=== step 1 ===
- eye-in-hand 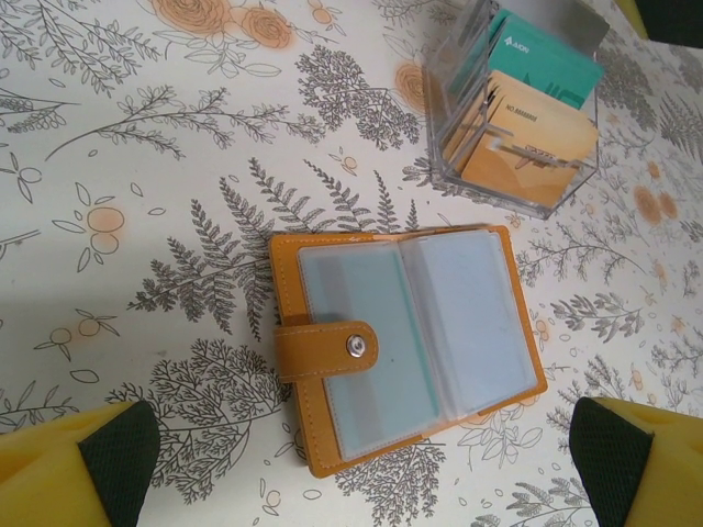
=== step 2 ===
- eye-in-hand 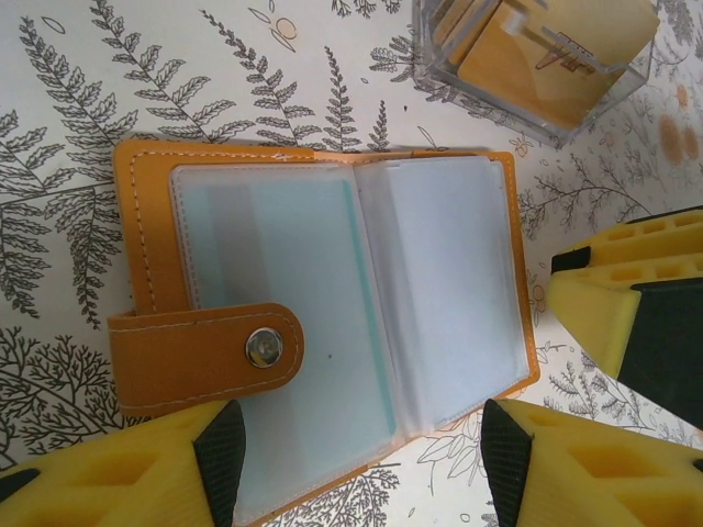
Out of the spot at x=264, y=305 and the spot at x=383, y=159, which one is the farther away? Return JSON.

{"estimate": "spot at x=383, y=159"}

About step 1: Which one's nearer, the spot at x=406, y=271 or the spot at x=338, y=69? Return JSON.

{"estimate": "spot at x=406, y=271"}

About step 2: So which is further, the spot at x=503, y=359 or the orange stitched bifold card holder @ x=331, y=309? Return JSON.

{"estimate": "spot at x=503, y=359"}

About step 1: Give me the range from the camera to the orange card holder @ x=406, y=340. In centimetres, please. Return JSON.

{"estimate_cm": 21.0}

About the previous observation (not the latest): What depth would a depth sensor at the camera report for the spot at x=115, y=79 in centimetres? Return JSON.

{"estimate_cm": 19.0}

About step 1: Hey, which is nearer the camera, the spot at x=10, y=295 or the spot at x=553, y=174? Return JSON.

{"estimate": "spot at x=10, y=295"}

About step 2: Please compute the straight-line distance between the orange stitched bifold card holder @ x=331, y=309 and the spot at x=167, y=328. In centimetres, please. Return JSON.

{"estimate_cm": 5.1}

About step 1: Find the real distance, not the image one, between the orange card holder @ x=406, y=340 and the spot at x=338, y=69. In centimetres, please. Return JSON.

{"estimate_cm": 16.6}

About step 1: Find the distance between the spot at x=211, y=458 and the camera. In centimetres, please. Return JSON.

{"estimate_cm": 16.3}

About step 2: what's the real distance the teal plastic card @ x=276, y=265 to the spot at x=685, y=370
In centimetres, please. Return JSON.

{"estimate_cm": 13.3}

